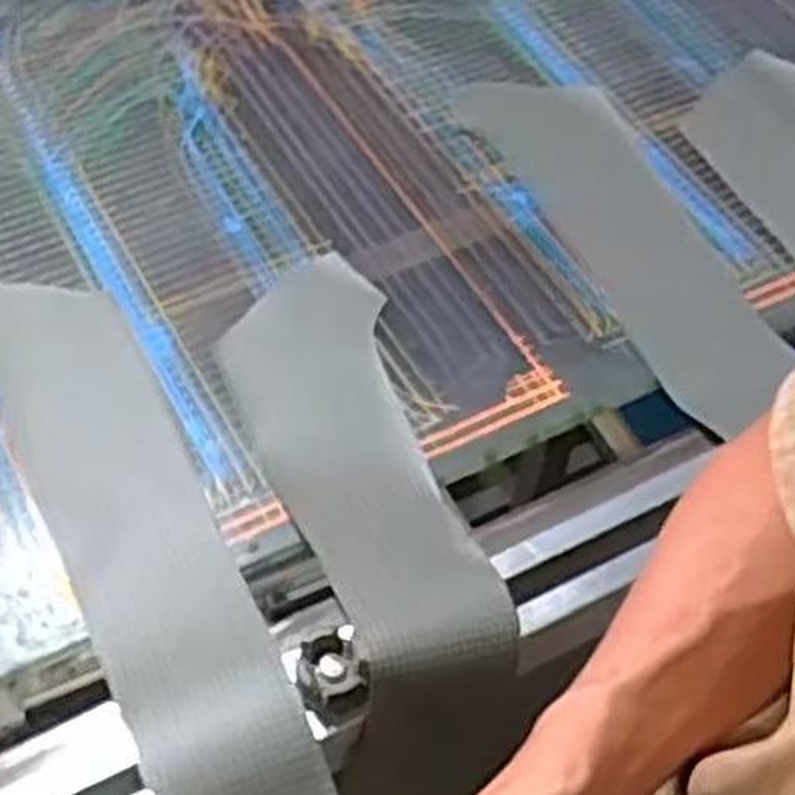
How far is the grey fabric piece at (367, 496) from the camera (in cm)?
65.6
